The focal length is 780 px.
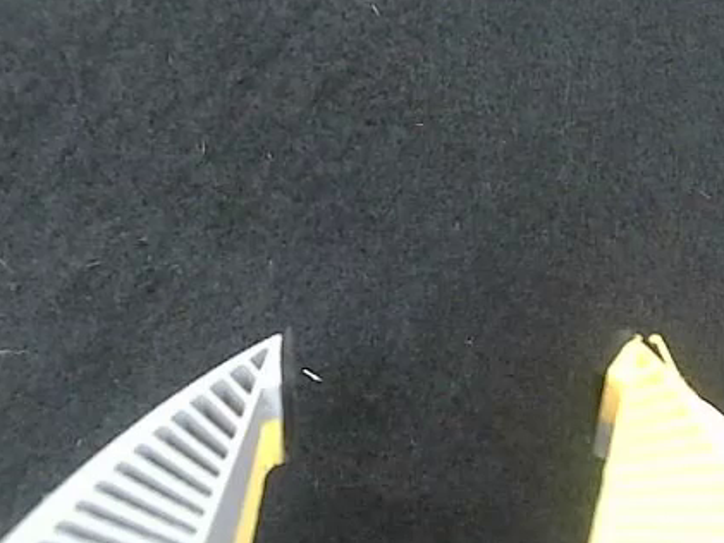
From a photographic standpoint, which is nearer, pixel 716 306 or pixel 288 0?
pixel 288 0

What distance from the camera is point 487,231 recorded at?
0.195 meters

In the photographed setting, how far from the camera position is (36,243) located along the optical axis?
0.159 m

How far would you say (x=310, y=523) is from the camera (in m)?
0.170

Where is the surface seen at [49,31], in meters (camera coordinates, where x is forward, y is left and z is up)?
(0.166, 0.068, 0.052)

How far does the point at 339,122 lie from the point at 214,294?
5.1cm

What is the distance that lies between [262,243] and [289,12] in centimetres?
5.7

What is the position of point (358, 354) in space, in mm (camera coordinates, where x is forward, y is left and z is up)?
(179, 1, -19)

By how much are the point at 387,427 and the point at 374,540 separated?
24 millimetres

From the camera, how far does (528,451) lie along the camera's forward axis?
19.0 cm

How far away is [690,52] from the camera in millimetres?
227

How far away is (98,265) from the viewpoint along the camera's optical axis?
0.162 metres

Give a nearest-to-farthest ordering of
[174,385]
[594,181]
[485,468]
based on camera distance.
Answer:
[174,385] → [485,468] → [594,181]

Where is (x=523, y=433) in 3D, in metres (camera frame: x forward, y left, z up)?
(0.191, -0.039, -0.039)

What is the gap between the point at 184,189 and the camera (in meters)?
0.171

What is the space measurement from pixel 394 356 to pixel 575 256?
0.186ft

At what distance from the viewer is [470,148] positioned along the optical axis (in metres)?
0.197

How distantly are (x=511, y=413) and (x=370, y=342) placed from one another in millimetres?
39

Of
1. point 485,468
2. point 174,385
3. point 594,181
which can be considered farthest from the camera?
point 594,181

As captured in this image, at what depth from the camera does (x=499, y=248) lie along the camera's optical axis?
7.71 inches

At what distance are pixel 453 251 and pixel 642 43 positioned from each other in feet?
0.287

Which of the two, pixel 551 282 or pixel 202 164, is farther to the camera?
pixel 551 282

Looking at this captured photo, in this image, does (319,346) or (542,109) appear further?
(542,109)
